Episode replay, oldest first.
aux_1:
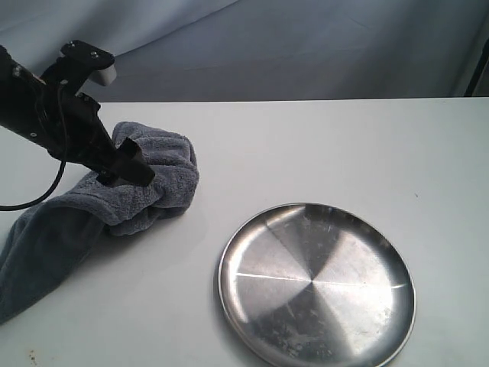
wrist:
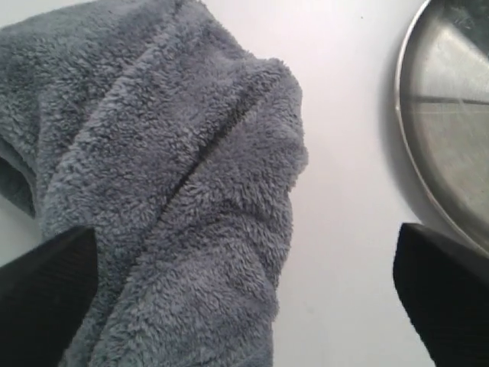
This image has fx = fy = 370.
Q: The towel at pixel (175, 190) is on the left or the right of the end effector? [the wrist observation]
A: Left
